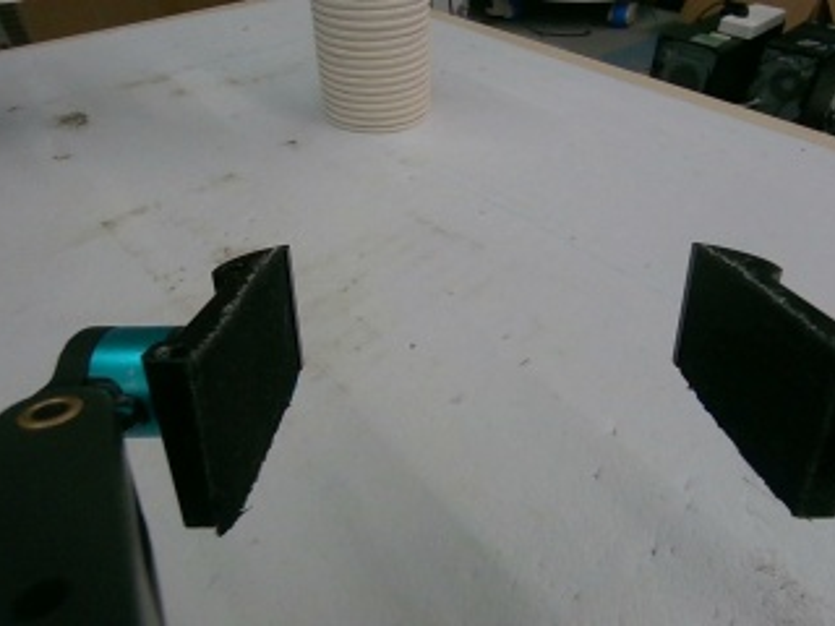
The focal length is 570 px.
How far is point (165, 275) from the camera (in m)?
0.257
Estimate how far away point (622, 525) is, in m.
0.172
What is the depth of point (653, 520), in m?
0.173
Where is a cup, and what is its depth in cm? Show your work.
Pixel: (369, 32)
Edges: (319, 66), (429, 66)
Size in the image = 429 - 319 = 110 px
Physical size: about 6.8 cm
Depth = focal length * physical size / size in the image = 570 * 6.8 / 110 = 35.2 cm
